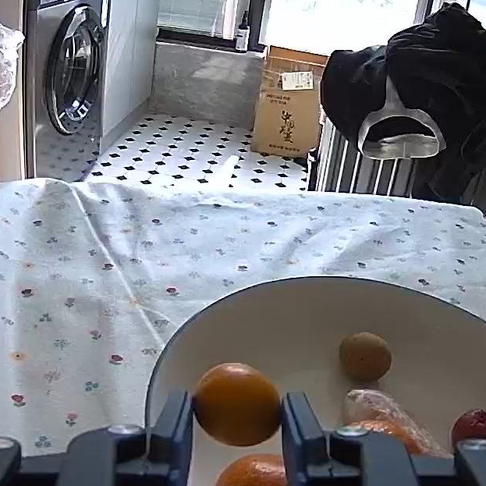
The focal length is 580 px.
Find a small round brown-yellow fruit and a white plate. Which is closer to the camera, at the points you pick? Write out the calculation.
Small round brown-yellow fruit: pixel (235, 400), depth ≈ 13.7 cm
White plate: pixel (456, 365), depth ≈ 29.8 cm
Compare the depths: 13.7 < 29.8
Answer: small round brown-yellow fruit
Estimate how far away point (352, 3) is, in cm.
256.2
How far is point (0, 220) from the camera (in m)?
0.388
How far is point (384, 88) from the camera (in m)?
1.142
